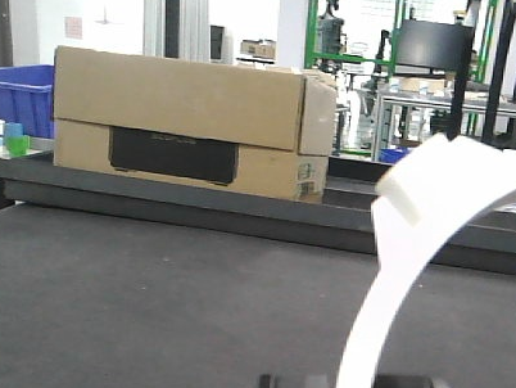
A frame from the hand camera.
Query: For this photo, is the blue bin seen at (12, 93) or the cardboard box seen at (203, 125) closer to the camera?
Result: the cardboard box
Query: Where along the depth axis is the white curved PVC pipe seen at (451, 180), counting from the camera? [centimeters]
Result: 11.9 cm.
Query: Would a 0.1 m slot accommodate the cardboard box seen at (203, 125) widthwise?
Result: No
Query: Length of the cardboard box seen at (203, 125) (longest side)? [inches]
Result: Maybe 20.0 in.
